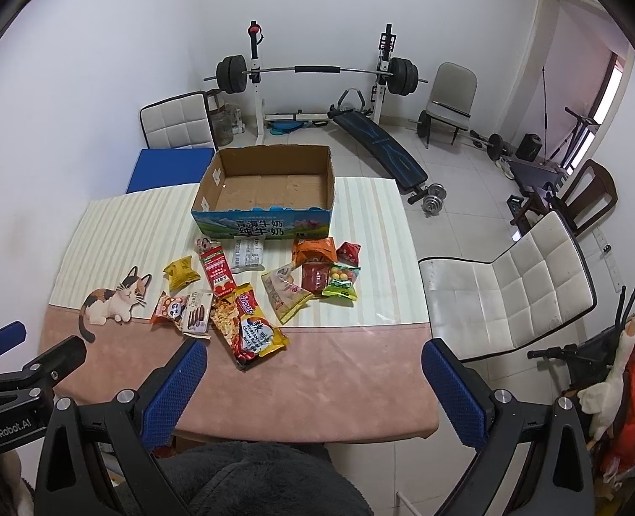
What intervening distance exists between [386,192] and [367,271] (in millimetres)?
269

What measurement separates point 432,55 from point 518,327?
2060 millimetres

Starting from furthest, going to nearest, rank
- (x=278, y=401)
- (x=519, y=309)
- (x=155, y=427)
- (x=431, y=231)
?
1. (x=431, y=231)
2. (x=519, y=309)
3. (x=278, y=401)
4. (x=155, y=427)

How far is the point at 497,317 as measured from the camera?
2.595 feet

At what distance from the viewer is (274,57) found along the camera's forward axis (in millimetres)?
1566

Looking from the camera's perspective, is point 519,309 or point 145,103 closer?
point 519,309

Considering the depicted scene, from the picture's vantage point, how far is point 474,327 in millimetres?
774

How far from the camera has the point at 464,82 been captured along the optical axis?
4.913 ft

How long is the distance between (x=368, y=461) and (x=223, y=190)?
1.171m

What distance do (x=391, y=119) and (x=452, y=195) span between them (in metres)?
0.985

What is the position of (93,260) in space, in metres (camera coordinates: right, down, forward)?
(-0.682, 0.002, 0.573)

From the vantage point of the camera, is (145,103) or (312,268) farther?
(145,103)

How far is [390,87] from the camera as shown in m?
1.533

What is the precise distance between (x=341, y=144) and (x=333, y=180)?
5.186 ft

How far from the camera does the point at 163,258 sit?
23.07 inches

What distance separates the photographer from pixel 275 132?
2.031 m

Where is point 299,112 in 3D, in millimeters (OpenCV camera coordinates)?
(-154, -1241, 1970)

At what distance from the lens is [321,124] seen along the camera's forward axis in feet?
6.839

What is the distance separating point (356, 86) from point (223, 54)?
111.9 cm

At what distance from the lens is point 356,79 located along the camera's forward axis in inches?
68.10

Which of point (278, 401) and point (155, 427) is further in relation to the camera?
point (278, 401)

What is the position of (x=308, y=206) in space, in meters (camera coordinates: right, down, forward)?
(-0.023, -0.134, 0.666)

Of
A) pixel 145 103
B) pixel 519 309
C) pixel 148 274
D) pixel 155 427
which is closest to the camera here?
pixel 155 427
